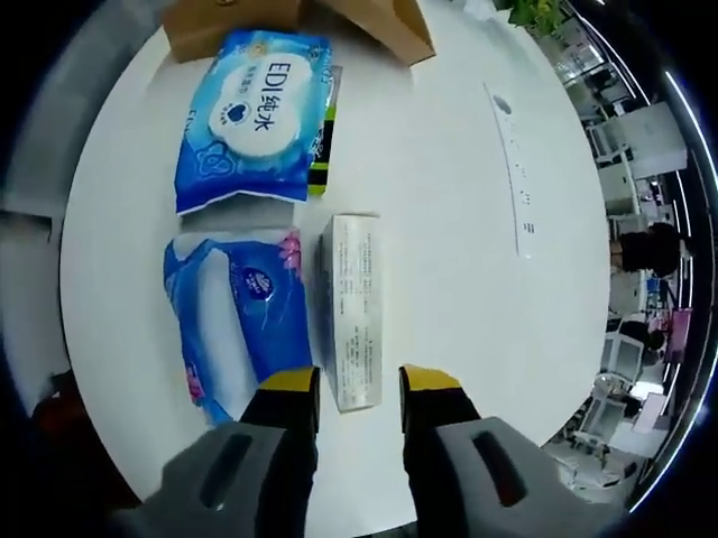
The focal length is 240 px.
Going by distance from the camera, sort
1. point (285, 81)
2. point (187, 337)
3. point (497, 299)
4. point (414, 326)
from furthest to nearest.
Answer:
point (497, 299) > point (414, 326) > point (285, 81) > point (187, 337)

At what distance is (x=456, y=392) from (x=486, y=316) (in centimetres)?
18.4

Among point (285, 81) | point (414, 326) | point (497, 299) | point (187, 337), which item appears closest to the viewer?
point (187, 337)

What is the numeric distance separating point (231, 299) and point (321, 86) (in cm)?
16.8

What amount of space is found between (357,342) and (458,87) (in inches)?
13.45

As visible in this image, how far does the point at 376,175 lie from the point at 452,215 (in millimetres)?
87

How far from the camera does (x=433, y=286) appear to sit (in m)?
0.211

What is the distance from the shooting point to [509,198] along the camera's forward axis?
9.87 inches

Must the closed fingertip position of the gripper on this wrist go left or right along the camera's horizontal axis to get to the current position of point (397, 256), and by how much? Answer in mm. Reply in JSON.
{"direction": "right", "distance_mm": 21}

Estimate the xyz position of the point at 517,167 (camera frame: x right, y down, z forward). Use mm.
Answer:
(226, -140, 262)

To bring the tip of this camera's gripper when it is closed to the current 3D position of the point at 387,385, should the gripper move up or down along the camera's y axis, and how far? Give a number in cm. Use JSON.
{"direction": "down", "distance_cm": 5.4}

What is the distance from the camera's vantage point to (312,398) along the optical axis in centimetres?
7.9

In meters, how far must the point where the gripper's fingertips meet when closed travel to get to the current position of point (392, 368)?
0.081

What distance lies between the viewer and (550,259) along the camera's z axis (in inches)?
10.92

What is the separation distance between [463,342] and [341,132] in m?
0.239

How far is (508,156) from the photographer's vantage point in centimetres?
25.8

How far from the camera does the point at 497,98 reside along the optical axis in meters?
0.267

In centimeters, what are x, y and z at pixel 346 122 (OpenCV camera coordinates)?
(-1.3, -13.3, 19.3)

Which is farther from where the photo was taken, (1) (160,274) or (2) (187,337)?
(1) (160,274)

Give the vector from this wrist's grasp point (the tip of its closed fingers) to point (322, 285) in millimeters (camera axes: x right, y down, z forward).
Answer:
(-40, -40, 55)

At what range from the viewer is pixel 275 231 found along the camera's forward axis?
13.5 centimetres

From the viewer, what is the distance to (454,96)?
9.29 inches

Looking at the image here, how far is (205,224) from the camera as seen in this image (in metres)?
0.157

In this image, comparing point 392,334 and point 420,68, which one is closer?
point 392,334

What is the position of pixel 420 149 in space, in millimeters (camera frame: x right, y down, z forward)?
(61, -117, 214)

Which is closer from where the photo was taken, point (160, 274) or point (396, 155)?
point (160, 274)

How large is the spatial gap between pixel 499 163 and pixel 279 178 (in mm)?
270
